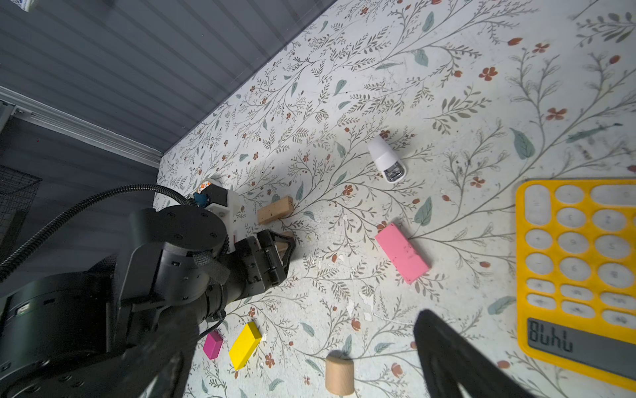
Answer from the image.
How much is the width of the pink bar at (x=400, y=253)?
approximately 2.8 cm
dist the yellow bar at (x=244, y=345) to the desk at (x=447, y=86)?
approximately 45.2 cm
